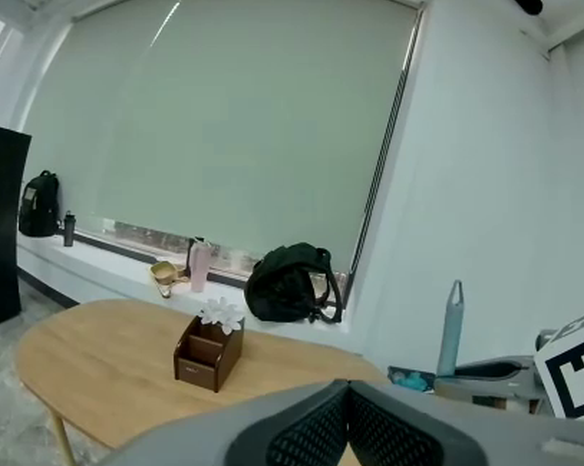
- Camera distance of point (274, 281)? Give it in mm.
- Depth: 889 mm.
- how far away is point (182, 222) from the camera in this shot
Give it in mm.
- I'd say 1215 mm.
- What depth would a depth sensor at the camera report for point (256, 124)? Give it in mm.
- Point (256, 124) sits about 1167 mm away.
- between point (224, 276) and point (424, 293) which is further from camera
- I'd go with point (224, 276).
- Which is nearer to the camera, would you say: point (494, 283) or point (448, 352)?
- The closer one is point (448, 352).
